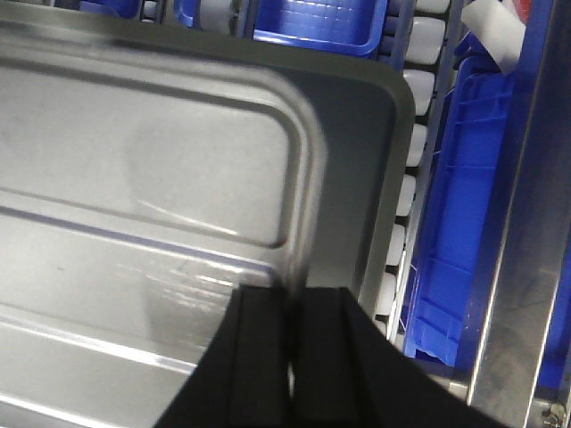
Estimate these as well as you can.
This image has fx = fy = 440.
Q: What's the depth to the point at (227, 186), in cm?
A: 12.6
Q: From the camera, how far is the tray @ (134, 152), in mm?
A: 130
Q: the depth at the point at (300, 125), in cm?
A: 11.9
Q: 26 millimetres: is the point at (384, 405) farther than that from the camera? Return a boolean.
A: True
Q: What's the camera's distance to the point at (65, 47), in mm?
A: 127
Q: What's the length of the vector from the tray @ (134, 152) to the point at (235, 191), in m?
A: 0.033
